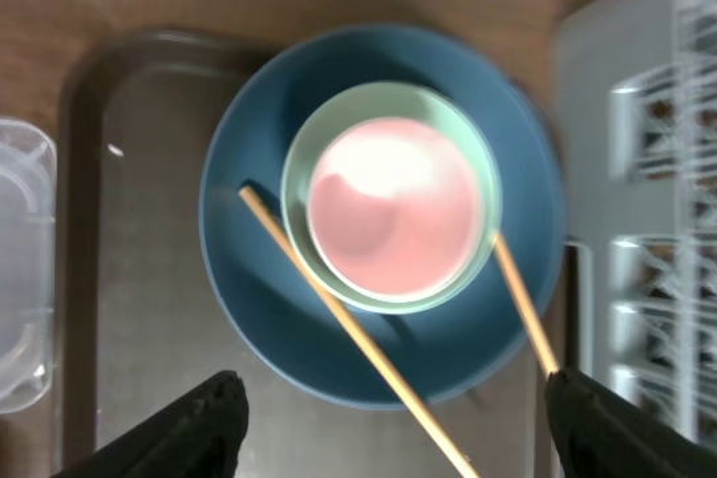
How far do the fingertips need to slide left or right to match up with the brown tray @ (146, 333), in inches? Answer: 5.2 in left.
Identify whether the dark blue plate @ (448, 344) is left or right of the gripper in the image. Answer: Right.
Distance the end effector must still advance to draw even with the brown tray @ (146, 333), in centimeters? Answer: 11.4 cm.
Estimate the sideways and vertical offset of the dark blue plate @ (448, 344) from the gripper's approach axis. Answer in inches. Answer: 1.3 in right, 3.9 in down.
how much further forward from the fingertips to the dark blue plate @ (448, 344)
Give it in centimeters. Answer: 13.4 cm.
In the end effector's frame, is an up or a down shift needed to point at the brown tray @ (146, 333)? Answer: Down.
